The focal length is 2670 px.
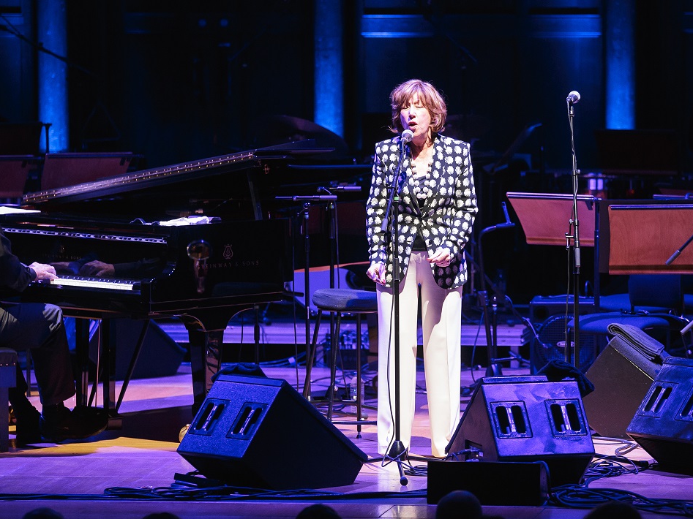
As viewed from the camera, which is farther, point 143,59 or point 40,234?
point 143,59

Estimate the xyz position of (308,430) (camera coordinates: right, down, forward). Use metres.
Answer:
(-0.15, 0.68, 10.64)

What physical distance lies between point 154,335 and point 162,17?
7089 mm

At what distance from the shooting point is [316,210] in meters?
15.1

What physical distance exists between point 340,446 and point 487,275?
9.16 meters

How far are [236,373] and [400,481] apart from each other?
0.94 meters

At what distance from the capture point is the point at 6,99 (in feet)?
77.3

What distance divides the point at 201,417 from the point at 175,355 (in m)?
6.29

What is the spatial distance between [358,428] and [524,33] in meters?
10.1

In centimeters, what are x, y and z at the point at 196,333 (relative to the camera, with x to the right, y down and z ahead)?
(-71, 35, 1266)

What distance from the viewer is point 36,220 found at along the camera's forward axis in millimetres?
13446

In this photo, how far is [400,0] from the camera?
75.7 feet

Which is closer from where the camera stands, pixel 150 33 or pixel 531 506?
pixel 531 506

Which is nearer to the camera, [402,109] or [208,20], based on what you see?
[402,109]

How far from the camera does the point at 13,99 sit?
77.2ft

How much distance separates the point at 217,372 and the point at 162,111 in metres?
11.1

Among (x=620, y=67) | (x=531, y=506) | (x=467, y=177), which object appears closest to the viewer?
(x=531, y=506)

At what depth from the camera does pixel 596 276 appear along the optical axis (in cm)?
1493

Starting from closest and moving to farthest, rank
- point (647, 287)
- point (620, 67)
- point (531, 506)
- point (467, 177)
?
point (531, 506) → point (467, 177) → point (647, 287) → point (620, 67)

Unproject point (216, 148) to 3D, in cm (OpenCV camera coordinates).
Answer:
(-114, -98, 2353)

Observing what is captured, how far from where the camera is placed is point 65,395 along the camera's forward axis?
12953 millimetres

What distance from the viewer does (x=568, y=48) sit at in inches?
908

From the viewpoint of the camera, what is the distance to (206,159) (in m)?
12.5
